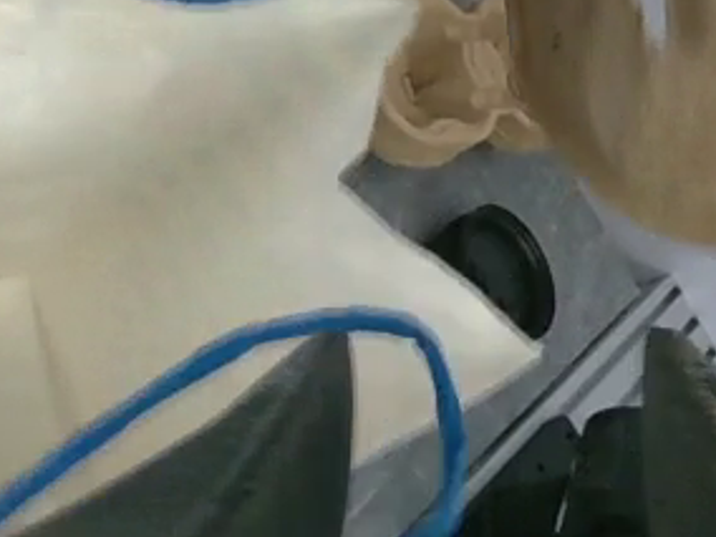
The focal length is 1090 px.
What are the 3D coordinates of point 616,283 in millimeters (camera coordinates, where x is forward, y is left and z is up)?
(827, -201, -12)

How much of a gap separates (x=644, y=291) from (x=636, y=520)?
0.336m

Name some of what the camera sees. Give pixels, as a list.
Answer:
- blue handle [429, 369]

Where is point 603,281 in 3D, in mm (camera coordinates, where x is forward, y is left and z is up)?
(816, -189, -9)

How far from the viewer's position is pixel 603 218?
843mm

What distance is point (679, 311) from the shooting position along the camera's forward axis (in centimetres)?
86.6

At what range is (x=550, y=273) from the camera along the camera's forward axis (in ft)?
2.554

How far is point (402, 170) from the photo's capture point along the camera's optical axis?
714 mm

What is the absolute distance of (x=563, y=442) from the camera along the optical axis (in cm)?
71.4

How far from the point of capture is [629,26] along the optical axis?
0.427 feet

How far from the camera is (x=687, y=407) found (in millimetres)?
120

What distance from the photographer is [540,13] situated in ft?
0.479
